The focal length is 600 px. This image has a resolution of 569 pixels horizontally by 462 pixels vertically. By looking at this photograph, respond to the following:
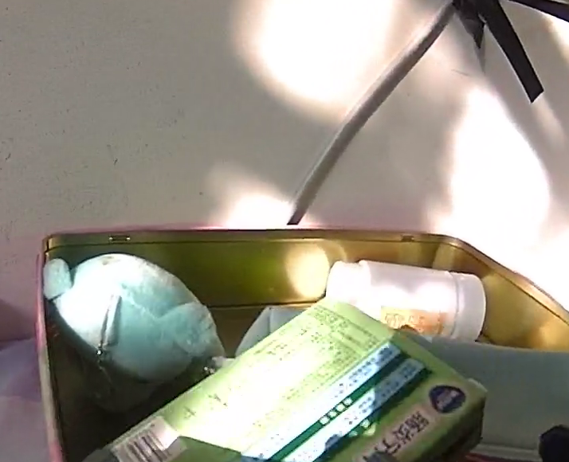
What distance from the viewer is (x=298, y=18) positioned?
1.126 ft

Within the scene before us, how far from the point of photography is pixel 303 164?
387 mm

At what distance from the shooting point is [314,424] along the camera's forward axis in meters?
0.178

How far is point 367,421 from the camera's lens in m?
0.175

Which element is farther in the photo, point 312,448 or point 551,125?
point 551,125

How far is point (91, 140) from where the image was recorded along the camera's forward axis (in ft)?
1.044

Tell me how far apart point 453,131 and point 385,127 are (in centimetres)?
6.5

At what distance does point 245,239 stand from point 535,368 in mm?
192

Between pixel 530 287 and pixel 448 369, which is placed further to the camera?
pixel 530 287

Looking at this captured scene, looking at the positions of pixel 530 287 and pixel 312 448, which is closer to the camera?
pixel 312 448

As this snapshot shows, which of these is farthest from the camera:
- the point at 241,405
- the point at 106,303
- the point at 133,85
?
the point at 133,85

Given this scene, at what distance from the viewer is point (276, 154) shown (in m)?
0.375

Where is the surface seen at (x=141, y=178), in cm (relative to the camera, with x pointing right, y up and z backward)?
(-8.3, 3.2, -34.2)

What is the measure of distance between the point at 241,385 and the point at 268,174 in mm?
201

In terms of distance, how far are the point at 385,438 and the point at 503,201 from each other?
0.369 meters

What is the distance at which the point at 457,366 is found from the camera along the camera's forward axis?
0.937 feet

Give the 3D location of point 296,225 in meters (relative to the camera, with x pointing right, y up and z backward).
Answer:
(0.008, 0.004, -0.403)

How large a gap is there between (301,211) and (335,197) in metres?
0.027

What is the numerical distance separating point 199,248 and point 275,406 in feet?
0.633

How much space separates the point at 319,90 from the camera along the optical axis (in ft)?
1.216

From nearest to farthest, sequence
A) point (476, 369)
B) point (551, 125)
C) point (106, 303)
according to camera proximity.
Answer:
point (106, 303) < point (476, 369) < point (551, 125)

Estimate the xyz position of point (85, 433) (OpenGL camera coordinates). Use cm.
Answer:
(-9.3, -9.3, -25.5)

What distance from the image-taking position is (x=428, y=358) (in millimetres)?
190
